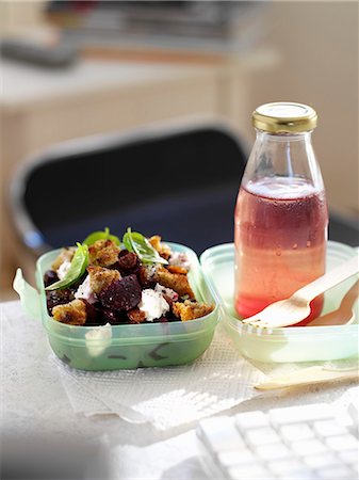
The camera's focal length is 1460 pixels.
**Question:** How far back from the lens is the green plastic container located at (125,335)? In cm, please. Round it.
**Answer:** about 91 centimeters

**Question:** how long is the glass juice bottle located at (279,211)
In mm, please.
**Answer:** about 131 millimeters

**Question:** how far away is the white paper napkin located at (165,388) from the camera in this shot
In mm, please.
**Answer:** about 916 millimeters

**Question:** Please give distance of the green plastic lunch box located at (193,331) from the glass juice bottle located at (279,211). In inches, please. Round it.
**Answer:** about 4 inches

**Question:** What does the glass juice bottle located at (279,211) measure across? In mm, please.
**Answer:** about 59 millimeters

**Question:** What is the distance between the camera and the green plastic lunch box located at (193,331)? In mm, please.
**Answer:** about 922 millimeters

